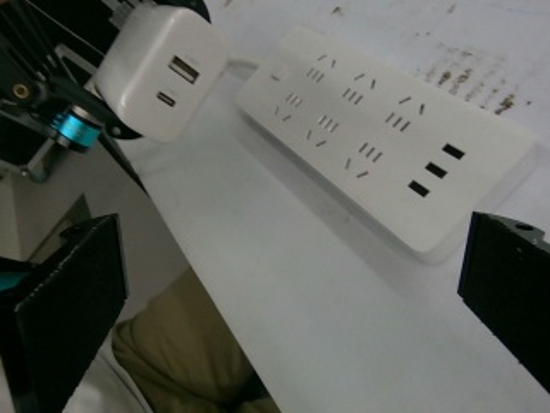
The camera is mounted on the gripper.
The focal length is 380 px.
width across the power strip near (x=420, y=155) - 8.5 cm
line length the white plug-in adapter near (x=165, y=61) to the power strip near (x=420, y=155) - 16.0 cm
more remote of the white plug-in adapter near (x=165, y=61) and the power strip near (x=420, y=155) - the power strip
